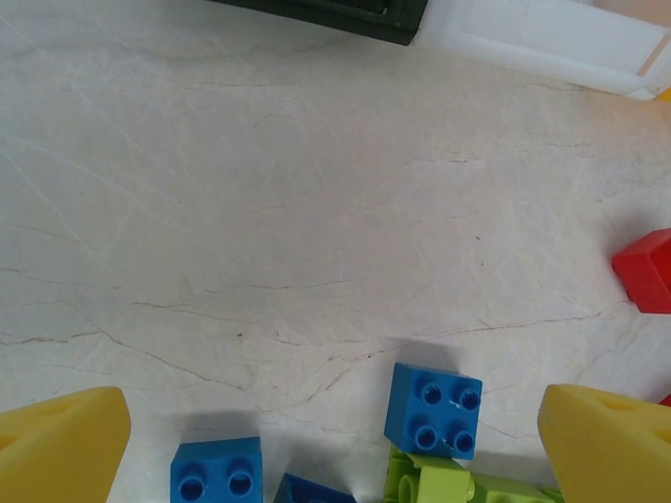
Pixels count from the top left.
In which direction, leftward or rightward from the camera, would a sideways sweep of the blue brick at x=299, y=486 bring it into contact with the blue lego at x=434, y=403?
=> Rightward
If a flashlight at the blue brick at x=299, y=486 were aimed straight at the blue lego at x=434, y=403, which way across the photo would its beam point, left or right?
=> Right
If y coordinates were measured upward from the bottom edge of the photo, which of the blue brick at x=299, y=486 or the blue lego at x=434, y=403 would have the larger y?
=> The blue lego
Sweeping a ruler's edge top-to-bottom across the picture, which object does it meet first, the blue lego at x=434, y=403 or the blue brick at x=299, y=486?
=> The blue lego
